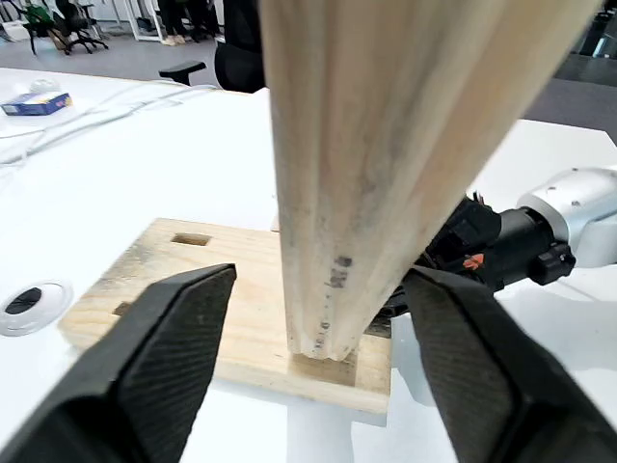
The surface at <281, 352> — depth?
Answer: Looks like 18.3 cm.
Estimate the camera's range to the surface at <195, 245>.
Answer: It's about 26.3 cm away.
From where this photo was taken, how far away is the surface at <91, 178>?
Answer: It's about 37.3 cm away.
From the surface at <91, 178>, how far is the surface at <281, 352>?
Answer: Around 36.2 cm.
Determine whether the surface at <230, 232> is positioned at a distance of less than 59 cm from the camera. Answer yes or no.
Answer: Yes
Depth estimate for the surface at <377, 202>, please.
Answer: Close to 6.1 cm.
